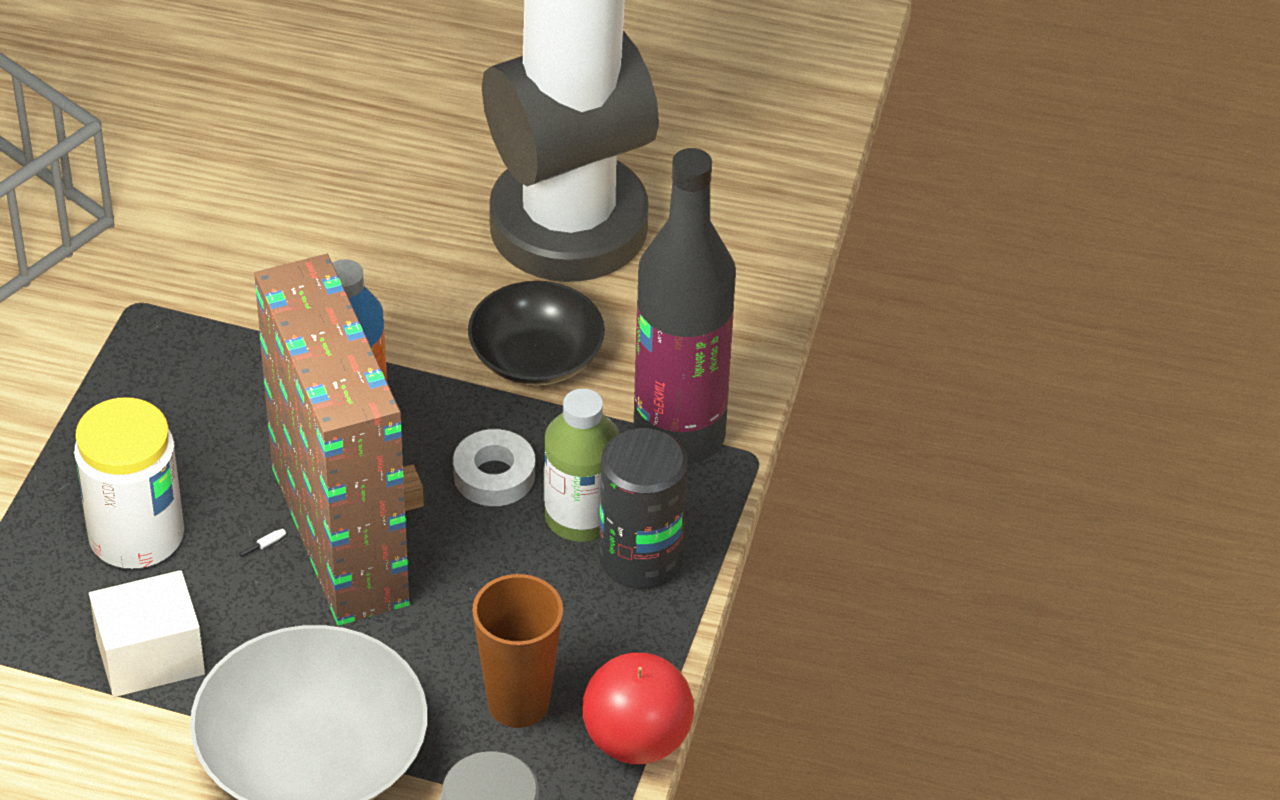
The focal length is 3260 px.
camera to pixel [592, 7] distance pls 2.57m.
How far do you reckon the plug near [264, 542] is from the bowl near [536, 332]? 0.31m.
Can you tell how far the plug near [264, 542] is from the camera? 2.56m.
What distance separates the jar near [129, 483] from the camera? 2.47m.
Depth to the bowl near [536, 332], please. 2.73m.
does pixel [24, 74] sit further than 2m away from the lens
Write 1 for yes and 0 for no. 1
From this vantage point, how far off is pixel [977, 347]? 3.64m.
